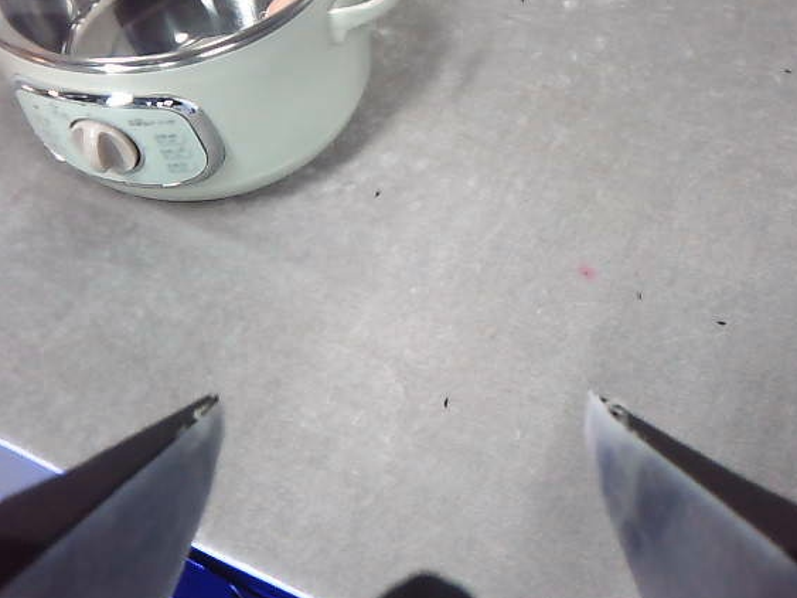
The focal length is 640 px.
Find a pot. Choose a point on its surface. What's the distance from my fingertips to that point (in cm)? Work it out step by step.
Where the fingertips would meet: at (422, 441), depth ≈ 12.3 cm
Pot: at (224, 121), depth ≈ 37.3 cm
Ahead = object depth - fingertip depth = 37.3 - 12.3 = 25.0 cm
Right of the fingertips ≈ -11.4 cm
Down from the fingertips ≈ -12.7 cm
Total distance = sqrt(ahead^2 + right^2 + down^2) = sqrt(25.0^2 + (-11.4)^2 + (-12.7)^2) = 30.3 cm
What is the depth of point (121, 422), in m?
0.383
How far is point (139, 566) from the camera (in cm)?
9.5
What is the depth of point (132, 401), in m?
0.389
